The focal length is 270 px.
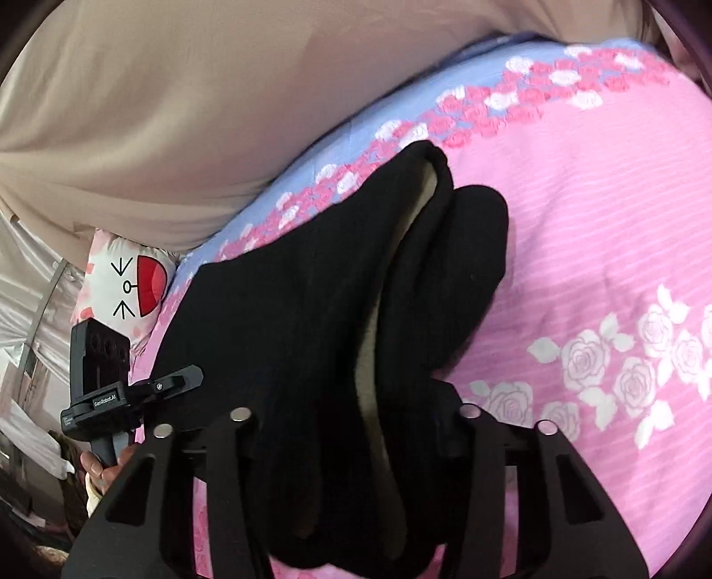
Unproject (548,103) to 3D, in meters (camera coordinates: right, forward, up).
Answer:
(0.170, 0.152, 0.165)

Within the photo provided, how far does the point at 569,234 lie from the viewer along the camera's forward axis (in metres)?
0.11

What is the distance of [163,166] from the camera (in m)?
0.33

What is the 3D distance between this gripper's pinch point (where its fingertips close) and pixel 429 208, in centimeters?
8.6

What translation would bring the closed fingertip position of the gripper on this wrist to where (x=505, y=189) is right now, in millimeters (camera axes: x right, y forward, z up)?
(95, 19, 102)

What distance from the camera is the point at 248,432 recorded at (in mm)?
74

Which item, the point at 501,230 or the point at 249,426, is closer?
the point at 249,426

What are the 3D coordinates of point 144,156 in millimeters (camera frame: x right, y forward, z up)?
(-338, 301, 217)

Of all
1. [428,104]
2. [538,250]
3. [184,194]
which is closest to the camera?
[538,250]

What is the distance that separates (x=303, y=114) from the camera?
0.31 metres

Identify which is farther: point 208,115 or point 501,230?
point 208,115

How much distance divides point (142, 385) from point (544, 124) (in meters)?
0.38

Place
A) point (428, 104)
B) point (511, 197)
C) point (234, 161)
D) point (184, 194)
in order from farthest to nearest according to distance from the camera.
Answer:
point (184, 194) > point (234, 161) > point (428, 104) > point (511, 197)

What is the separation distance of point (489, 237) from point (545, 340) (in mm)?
57

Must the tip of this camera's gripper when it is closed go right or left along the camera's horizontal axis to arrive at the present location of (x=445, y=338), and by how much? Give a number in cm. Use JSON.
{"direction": "right", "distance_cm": 3.8}

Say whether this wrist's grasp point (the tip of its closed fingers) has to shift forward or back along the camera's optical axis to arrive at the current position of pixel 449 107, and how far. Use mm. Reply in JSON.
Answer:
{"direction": "forward", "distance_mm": 103}

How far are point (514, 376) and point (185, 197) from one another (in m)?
0.58

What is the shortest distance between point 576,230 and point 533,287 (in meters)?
0.04

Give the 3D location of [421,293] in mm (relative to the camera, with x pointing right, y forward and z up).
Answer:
(29, 118, -1)

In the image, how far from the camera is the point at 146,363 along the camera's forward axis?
56.6 centimetres

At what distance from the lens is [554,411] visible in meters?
0.08

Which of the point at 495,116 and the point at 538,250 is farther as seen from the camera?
the point at 495,116

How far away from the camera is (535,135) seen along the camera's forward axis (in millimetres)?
150

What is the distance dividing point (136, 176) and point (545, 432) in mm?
586

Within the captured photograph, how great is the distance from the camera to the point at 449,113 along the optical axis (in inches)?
8.95

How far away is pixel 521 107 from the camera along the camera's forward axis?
0.561 ft

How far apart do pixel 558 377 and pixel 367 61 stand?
35.5 cm
